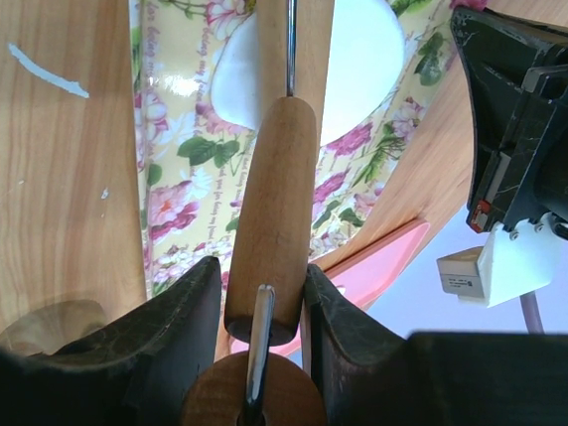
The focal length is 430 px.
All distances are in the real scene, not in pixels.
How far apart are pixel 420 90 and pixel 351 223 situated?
146 mm

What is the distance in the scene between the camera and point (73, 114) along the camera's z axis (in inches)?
6.62

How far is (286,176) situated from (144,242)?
14.2 cm

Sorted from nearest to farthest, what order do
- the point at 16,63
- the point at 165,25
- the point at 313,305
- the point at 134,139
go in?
1. the point at 313,305
2. the point at 16,63
3. the point at 165,25
4. the point at 134,139

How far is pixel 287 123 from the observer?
159 millimetres

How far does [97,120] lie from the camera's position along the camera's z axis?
177 mm

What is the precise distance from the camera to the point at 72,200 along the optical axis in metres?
0.200

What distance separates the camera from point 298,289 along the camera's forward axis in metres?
0.127

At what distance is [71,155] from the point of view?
0.182 metres

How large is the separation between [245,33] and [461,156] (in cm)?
37.3

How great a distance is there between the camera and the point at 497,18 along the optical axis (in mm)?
233

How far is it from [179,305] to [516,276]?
0.733ft

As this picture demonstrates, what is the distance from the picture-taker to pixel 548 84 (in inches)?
7.25

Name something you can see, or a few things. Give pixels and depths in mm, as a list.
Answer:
- dough [368, 59]: 233 mm
- rolling pin [275, 177]: 144 mm
- floral mat [177, 177]: 227 mm

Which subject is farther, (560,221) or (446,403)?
(560,221)

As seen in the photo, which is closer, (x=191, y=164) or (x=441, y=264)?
(x=191, y=164)

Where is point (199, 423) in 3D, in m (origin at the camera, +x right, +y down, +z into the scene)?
(-0.017, 0.042, 0.085)

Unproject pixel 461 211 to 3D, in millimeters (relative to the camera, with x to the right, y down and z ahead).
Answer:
(278, -3, 674)
